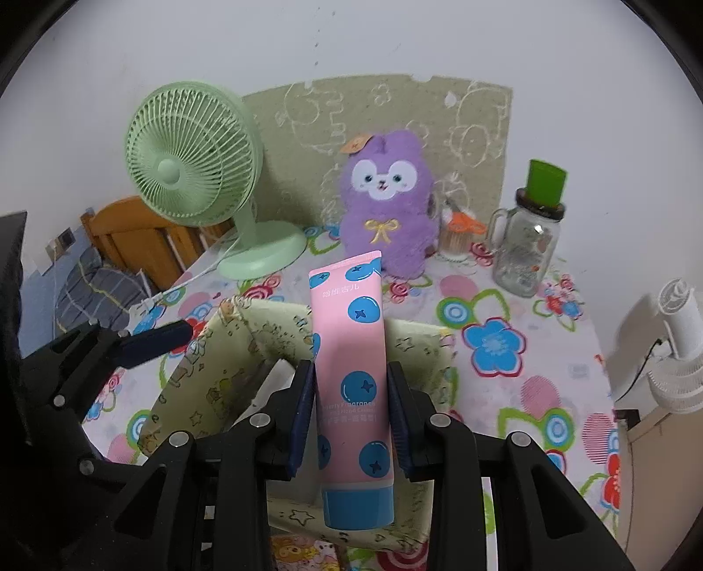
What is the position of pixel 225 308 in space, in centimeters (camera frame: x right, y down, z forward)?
(-11.3, 0.6, 22.8)

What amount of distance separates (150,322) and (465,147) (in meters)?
0.591

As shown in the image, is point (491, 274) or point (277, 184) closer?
point (491, 274)

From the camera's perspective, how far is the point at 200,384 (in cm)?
19.6

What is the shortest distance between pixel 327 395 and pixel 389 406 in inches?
0.99

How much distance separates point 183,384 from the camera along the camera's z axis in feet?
0.588

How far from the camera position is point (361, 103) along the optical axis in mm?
347

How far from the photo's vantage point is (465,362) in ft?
0.904

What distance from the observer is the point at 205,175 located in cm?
26.6

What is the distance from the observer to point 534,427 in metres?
0.205

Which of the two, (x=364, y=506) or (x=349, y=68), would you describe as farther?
(x=349, y=68)

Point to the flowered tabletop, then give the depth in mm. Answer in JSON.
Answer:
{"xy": [518, 307], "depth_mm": 325}

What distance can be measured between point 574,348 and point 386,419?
0.325 m

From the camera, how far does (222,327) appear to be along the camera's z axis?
22.4cm

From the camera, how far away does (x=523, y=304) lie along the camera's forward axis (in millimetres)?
328

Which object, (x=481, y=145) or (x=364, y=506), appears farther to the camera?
(x=481, y=145)

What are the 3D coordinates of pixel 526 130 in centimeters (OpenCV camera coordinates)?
(27.4, -26.4, 29.0)

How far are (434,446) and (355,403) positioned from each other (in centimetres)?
3.7
